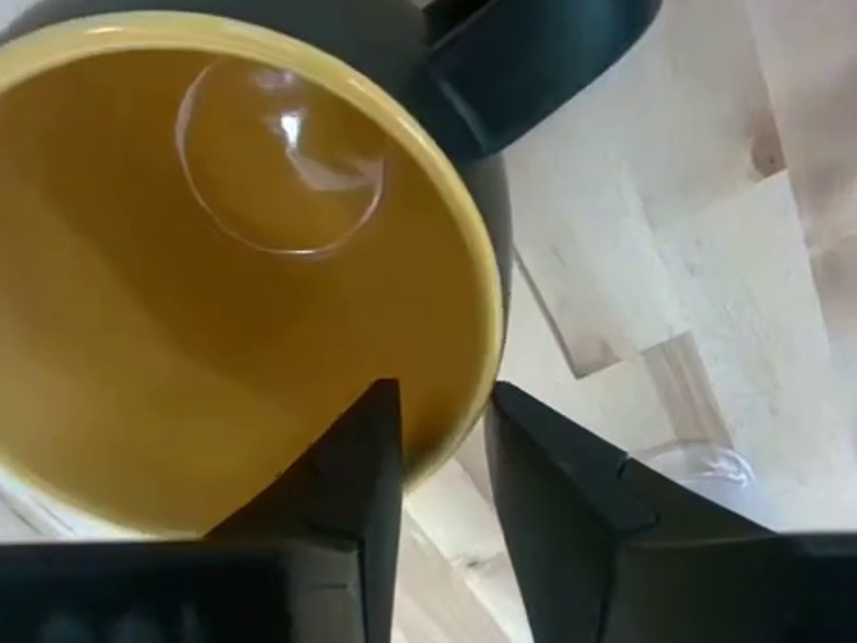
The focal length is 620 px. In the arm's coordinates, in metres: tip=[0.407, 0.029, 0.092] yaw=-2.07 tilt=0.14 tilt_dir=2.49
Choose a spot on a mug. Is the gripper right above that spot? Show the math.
Mug: at (204, 370)
Spot straight below the gripper: (459, 406)
Gap right in the picture: about -0.058 m
Gap up in the picture: about -0.017 m, ignoring height (the point only appears above the landing spot because of the viewpoint)
Picture right, in the arm's axes = (cos(yaw), sin(yaw)) = (cos(-2.07), sin(-2.07)) = (-0.479, -0.878)
Picture up, in the arm's axes = (-sin(yaw), cos(yaw)) = (0.878, -0.479)
Move = gap right * picture right + gap up * picture up = -0.058 * (-0.479, -0.878) + (-0.017) * (0.878, -0.479) = (0.013, 0.059) m
New position = tip + move = (0.407, 0.029) + (0.013, 0.059) = (0.420, 0.088) m
Distance to move = sqrt(0.013^2 + 0.059^2) = 0.060 m
Lined up (within 0.02 m)? 0.060 >= 0.02, so no
